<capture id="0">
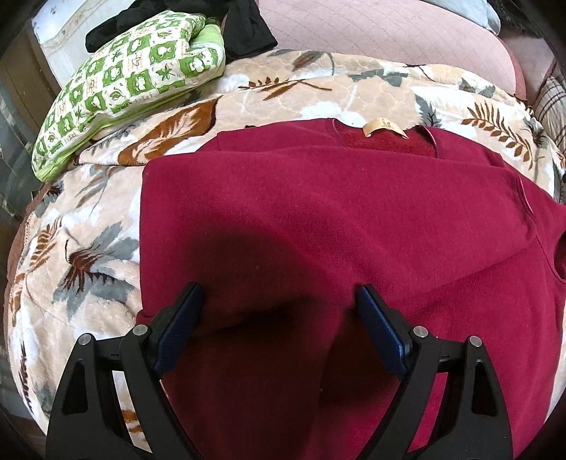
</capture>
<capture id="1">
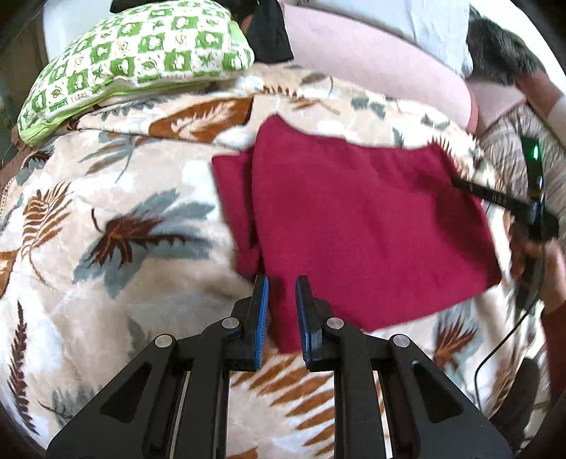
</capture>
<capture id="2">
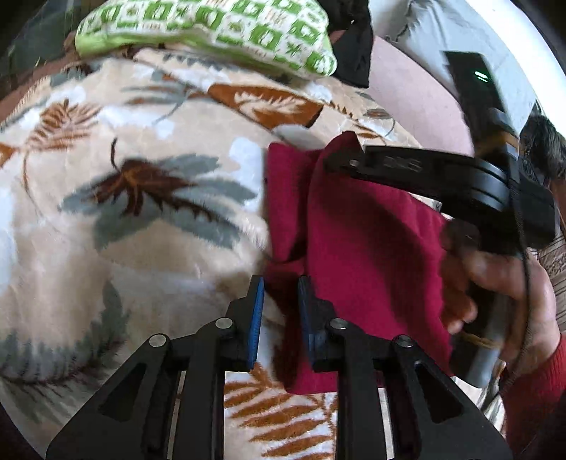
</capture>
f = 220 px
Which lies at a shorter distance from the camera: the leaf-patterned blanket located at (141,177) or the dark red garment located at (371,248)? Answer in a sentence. Depth-wise, of the leaf-patterned blanket located at (141,177) and the dark red garment located at (371,248), the nearer is the leaf-patterned blanket.
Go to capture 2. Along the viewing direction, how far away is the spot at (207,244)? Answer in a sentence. Measured from the camera, the spot at (207,244) is 0.135 meters away.
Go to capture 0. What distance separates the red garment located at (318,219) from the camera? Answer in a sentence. Looking through the camera, the red garment located at (318,219) is about 0.119 meters away.
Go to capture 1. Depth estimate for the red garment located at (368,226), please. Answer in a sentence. Looking through the camera, the red garment located at (368,226) is about 0.184 meters away.
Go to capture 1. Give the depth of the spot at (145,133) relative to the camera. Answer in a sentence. Looking through the camera, the spot at (145,133) is about 0.240 meters away.
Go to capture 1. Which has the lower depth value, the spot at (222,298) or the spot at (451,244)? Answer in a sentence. The spot at (222,298) and the spot at (451,244) differ in depth, and the closer of them is the spot at (222,298).
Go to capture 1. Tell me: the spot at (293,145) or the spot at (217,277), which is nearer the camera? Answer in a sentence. The spot at (293,145) and the spot at (217,277) differ in depth, and the closer of them is the spot at (217,277).
